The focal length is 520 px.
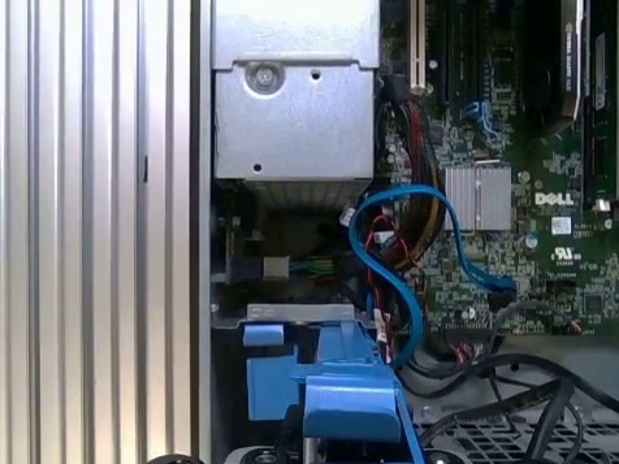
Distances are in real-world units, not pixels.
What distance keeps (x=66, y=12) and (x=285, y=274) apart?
26.7 centimetres

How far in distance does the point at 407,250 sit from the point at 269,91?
0.129 m

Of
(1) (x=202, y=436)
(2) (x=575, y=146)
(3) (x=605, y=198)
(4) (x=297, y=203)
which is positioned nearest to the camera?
(1) (x=202, y=436)

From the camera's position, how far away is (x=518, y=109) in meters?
0.355

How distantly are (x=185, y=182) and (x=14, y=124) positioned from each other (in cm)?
12.9

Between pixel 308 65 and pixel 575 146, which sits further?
pixel 575 146

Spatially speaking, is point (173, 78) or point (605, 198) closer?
point (605, 198)

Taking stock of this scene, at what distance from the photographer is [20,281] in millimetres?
359

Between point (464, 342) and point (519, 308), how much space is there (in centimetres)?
4.4

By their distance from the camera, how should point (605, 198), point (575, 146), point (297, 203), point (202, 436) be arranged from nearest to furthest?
point (202, 436) → point (297, 203) → point (605, 198) → point (575, 146)

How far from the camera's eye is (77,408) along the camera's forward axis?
35.5 cm

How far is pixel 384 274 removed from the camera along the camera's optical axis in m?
0.245

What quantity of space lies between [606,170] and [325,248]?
0.609 ft

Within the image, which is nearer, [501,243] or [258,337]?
[258,337]

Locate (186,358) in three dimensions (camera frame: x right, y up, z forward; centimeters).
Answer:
(-8.7, -9.0, 36.0)

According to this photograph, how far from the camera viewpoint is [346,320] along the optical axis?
0.215 metres

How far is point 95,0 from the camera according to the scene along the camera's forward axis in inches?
14.87

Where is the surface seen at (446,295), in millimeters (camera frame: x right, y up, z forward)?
(93, -43, 348)

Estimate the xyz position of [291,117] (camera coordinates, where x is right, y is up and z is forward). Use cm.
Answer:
(-0.7, 4.5, 20.6)

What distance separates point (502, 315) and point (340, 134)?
204 millimetres

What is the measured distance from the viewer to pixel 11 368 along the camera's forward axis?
0.355 meters

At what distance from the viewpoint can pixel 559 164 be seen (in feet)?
1.162

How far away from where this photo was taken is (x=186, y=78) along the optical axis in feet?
1.230
